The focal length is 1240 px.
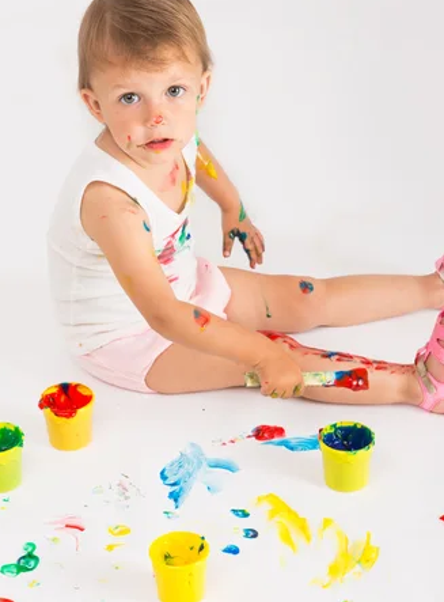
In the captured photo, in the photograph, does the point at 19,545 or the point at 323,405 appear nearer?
the point at 19,545

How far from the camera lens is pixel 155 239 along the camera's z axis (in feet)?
8.00

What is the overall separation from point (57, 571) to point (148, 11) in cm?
97

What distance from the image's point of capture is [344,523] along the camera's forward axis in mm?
2039

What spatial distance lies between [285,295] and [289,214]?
0.58m

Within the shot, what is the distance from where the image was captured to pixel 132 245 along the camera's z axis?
7.39 ft

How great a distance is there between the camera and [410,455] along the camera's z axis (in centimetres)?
222

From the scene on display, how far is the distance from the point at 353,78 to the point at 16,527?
1788 mm

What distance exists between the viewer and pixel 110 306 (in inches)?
97.7

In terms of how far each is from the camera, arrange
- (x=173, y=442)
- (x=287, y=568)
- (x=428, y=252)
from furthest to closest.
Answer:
(x=428, y=252), (x=173, y=442), (x=287, y=568)

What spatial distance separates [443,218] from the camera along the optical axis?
3180 millimetres

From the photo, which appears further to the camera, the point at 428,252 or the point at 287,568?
the point at 428,252

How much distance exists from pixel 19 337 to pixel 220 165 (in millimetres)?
661

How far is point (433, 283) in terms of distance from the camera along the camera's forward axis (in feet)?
9.08

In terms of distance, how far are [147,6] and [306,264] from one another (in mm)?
977

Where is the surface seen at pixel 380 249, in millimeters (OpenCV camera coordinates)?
(391, -127, 3063)

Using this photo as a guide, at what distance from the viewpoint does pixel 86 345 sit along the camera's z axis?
8.22 feet

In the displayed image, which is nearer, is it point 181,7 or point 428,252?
point 181,7

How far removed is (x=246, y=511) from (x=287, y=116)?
5.08 feet

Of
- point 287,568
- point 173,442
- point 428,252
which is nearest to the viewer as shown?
point 287,568

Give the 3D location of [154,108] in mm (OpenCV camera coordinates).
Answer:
(-120, -342, 2211)

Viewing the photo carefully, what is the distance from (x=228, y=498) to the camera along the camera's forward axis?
2118mm

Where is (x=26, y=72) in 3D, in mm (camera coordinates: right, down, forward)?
(-522, -608, 3331)
